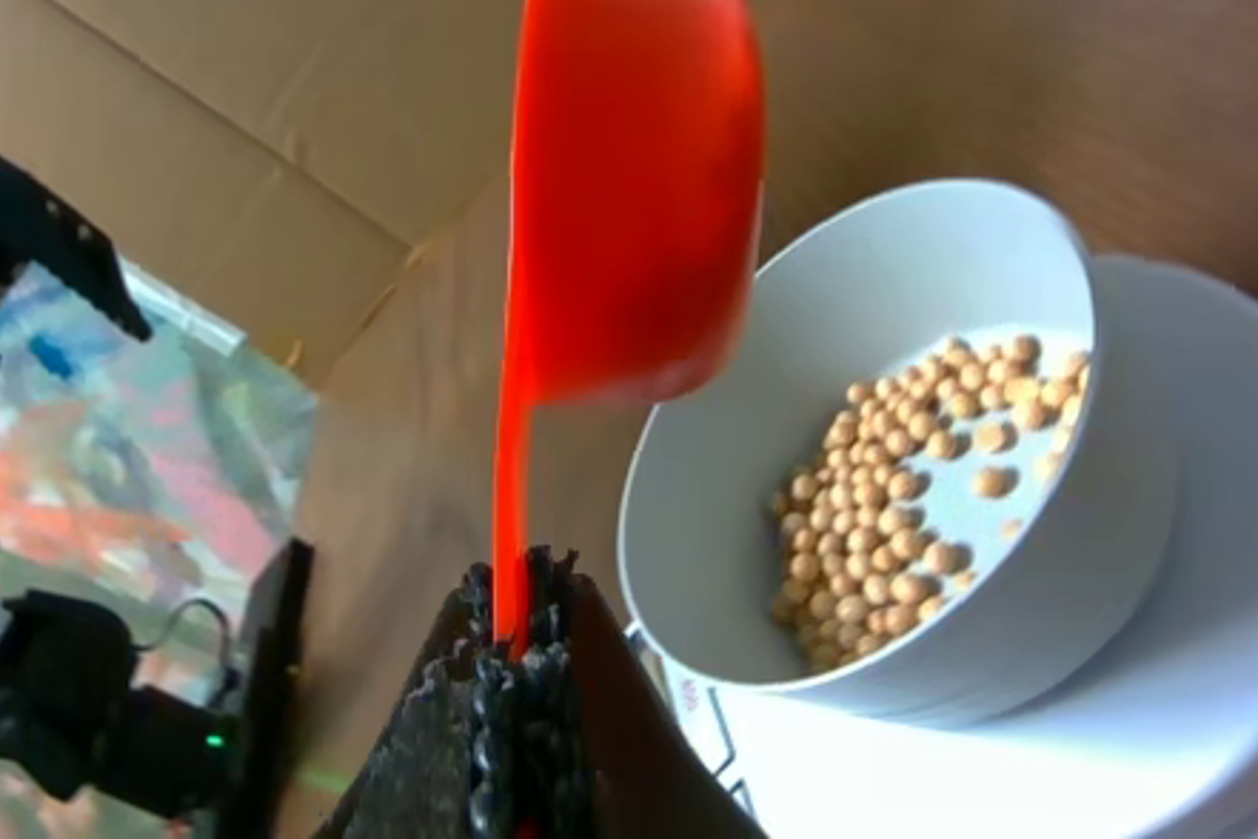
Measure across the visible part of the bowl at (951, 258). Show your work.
Actual size: about 11.1 cm
Opposite edges: (854, 713), (967, 180)
Size in pixels = sqrt((967 - 854)^2 + (713 - 180)^2) = 545 px
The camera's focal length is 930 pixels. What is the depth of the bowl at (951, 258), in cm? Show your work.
Depth = focal length * actual size / size in pixels = 930 * 11.1 / 545 = 18.9 cm
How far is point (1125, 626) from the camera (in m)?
0.16
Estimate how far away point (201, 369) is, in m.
1.09
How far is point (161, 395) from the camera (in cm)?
110.9
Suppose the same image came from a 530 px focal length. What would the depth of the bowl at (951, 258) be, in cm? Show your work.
Depth = focal length * actual size / size in pixels = 530 * 11.1 / 545 = 10.8 cm
